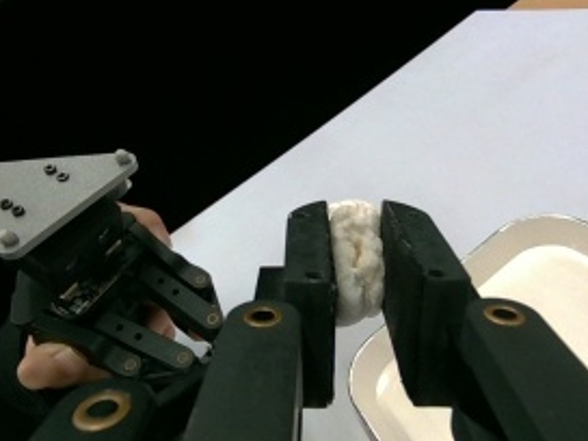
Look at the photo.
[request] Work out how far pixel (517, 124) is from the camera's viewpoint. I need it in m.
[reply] Its depth is about 0.358 metres.
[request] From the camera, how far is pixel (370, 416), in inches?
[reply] It's about 9.3 inches away.
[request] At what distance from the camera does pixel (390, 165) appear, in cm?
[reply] 41.4 centimetres, roughly.
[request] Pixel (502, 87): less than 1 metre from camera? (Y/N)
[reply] Y
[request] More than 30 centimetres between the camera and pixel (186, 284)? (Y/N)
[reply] N
